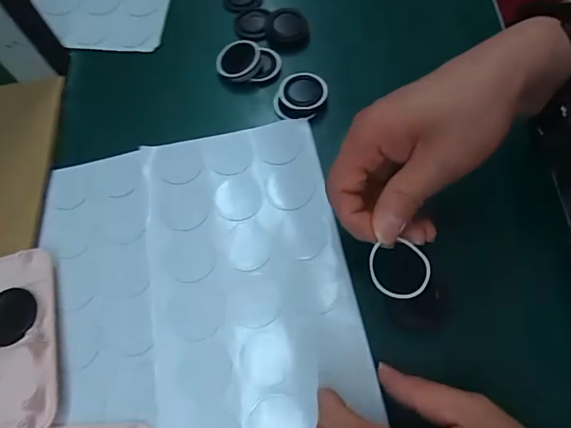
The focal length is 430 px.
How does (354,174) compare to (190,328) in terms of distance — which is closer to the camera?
(354,174)

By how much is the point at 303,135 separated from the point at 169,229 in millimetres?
132

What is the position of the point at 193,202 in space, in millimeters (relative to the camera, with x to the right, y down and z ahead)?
(-72, -9, 338)

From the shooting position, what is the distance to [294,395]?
0.909 feet

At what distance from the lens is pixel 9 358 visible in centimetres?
27.4

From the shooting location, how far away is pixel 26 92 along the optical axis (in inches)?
14.95

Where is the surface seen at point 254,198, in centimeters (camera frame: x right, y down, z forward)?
(-2.4, -1.2, 33.9)

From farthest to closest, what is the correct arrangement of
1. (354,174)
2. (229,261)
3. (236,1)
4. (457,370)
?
1. (236,1)
2. (229,261)
3. (457,370)
4. (354,174)

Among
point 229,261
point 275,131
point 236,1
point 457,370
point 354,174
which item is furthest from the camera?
point 236,1

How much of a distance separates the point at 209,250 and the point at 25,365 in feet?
0.45

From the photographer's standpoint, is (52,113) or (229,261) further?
(52,113)

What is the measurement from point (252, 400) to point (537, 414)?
170 millimetres

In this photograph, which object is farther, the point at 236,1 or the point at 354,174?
the point at 236,1

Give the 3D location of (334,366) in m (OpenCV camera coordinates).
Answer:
(0.032, 0.099, 0.280)

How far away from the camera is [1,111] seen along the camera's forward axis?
381 mm

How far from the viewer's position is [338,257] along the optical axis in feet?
1.04

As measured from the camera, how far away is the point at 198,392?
280 mm

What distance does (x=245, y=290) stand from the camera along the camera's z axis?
311 mm

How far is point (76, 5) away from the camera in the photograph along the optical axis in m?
0.43

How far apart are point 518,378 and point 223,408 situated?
18.5 centimetres

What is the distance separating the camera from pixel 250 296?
309 mm

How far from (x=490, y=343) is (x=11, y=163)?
423 millimetres

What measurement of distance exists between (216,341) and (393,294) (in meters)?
0.12
